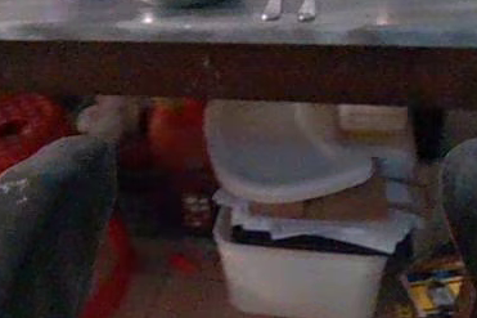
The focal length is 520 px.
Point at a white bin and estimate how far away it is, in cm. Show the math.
Position in the image: (327, 287)
Edge pixels: (222, 256), (375, 303)
Apparent size = √((375 − 222)² + (303 − 256)²) = 160 px
Physical size ≈ 29.4 cm
Distance = focal length × physical size ÷ apparent size = 520 × 29.4 ÷ 160 = 95.5 cm
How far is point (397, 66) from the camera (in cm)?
49.4
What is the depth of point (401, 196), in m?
0.923
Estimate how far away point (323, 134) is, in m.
1.029
